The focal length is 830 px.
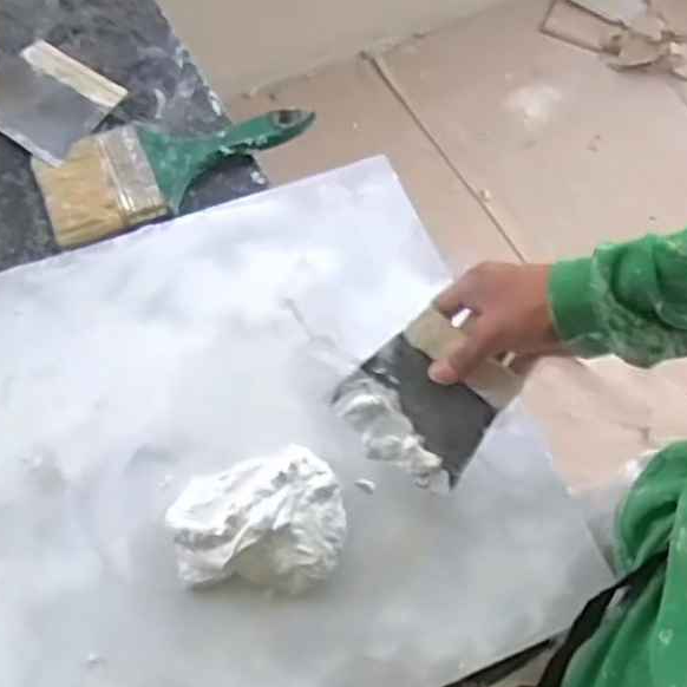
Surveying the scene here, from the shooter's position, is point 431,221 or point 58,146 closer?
point 58,146

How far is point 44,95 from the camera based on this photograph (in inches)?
29.48

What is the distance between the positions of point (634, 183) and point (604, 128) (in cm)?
14.1

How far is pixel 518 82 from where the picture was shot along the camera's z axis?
183.3 centimetres

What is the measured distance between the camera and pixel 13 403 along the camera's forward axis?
61.0cm

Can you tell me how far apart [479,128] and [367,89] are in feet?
0.828

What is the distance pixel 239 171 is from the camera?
0.721m

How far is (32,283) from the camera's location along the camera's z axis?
25.88 inches

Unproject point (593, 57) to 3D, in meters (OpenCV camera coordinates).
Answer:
(0.564, -0.646, 1.895)

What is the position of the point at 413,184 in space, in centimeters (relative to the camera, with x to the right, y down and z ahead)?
(14.5, -32.7, 172.0)

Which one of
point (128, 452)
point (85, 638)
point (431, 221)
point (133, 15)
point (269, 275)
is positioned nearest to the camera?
point (85, 638)

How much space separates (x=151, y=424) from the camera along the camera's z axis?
602 mm

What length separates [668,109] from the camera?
6.009 feet

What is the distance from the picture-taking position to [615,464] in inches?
56.04

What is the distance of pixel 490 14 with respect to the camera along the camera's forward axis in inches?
75.23

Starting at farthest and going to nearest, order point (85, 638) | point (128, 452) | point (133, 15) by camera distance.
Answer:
point (133, 15), point (128, 452), point (85, 638)

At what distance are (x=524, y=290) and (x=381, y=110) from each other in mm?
1338

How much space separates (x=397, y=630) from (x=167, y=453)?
204 millimetres

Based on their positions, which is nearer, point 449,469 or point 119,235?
point 449,469

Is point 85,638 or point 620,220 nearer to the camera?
point 85,638

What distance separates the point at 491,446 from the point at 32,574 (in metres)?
0.334

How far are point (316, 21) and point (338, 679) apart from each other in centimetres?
153.5

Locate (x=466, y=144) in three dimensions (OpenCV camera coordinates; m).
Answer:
(0.262, -0.422, 1.774)
